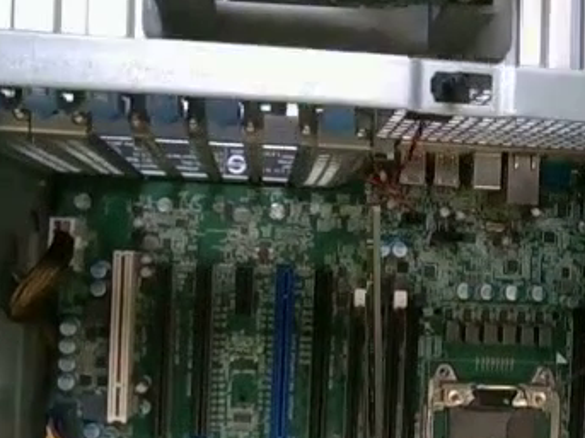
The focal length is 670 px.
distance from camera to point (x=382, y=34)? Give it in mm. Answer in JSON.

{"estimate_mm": 386}

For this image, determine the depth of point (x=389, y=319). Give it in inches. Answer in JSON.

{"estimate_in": 13.9}

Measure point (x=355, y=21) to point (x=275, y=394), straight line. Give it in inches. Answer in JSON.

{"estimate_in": 8.3}

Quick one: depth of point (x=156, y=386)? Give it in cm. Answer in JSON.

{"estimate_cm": 34.5}

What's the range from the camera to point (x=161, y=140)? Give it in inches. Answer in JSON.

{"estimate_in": 10.0}

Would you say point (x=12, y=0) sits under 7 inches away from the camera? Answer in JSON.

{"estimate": false}

